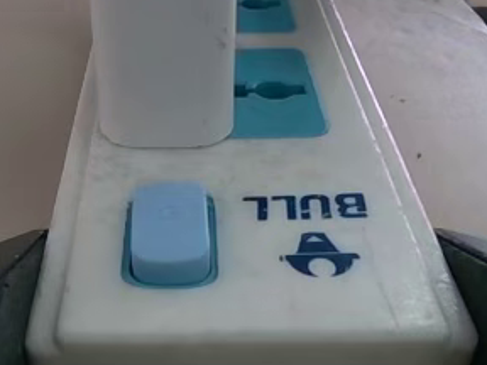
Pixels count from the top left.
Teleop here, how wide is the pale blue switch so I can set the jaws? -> about 1.1 cm
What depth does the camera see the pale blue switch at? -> about 9.0 cm
